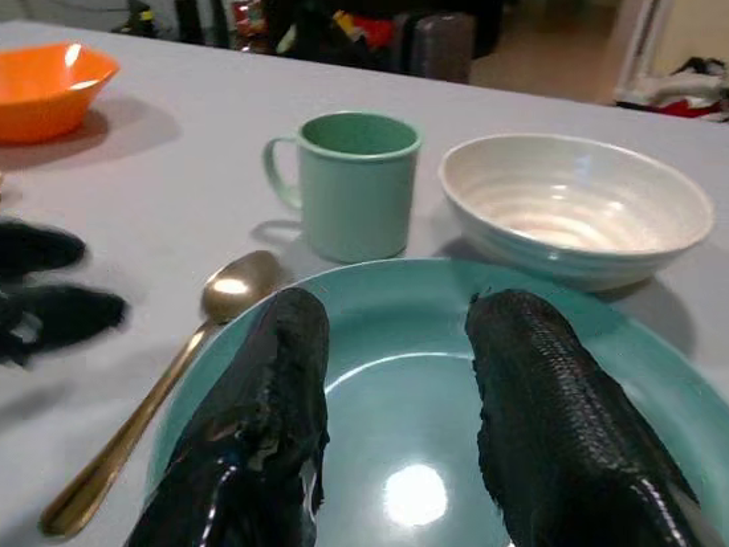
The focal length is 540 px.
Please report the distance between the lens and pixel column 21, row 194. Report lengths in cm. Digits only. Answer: 41.9
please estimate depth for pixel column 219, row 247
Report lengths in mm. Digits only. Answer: 361
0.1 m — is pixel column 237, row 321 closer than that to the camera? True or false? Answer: false
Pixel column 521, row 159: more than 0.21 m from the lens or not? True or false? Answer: true
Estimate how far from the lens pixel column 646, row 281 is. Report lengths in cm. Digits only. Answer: 34.7
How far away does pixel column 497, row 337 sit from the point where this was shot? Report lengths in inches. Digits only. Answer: 3.4
